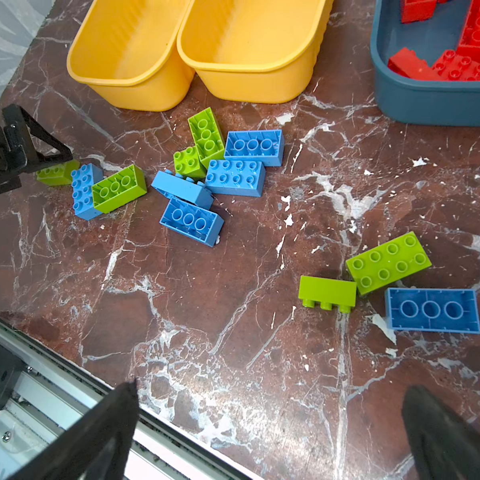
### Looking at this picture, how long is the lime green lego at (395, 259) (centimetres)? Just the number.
6.4

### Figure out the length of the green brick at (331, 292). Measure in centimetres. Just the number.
4.7

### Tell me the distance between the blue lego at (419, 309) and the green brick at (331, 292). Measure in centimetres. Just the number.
7.4

